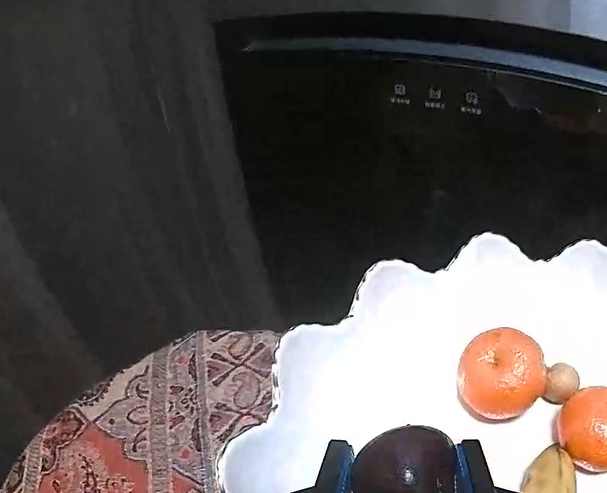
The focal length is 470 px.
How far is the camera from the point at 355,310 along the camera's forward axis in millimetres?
228

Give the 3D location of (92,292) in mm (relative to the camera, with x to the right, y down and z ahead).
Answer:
(-195, 33, 394)

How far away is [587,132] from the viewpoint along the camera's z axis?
0.28m

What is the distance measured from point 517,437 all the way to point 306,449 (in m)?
0.12

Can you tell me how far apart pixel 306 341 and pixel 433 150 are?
0.21 metres

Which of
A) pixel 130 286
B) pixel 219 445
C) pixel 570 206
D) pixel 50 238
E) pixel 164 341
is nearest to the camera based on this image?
pixel 219 445

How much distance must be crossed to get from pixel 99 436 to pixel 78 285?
0.15m

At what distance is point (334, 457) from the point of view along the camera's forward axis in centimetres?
10.3

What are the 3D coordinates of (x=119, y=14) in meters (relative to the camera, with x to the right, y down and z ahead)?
(-0.169, -0.207, 0.349)

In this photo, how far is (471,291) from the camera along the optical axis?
23.9cm

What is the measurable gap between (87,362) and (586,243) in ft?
1.37

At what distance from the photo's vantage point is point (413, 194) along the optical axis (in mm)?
394

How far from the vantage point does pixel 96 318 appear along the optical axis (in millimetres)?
402

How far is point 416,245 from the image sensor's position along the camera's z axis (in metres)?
0.42

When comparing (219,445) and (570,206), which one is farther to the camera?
(570,206)

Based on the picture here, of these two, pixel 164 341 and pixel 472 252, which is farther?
pixel 164 341

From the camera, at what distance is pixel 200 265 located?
529mm

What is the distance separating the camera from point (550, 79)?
272mm

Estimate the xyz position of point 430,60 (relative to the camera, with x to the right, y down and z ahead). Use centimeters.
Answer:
(8.5, -14.0, 31.3)

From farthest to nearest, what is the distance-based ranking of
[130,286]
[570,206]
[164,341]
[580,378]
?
[164,341]
[130,286]
[570,206]
[580,378]

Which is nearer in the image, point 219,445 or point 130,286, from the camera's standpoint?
point 219,445

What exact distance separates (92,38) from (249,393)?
0.31m

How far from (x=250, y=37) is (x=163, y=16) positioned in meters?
0.10
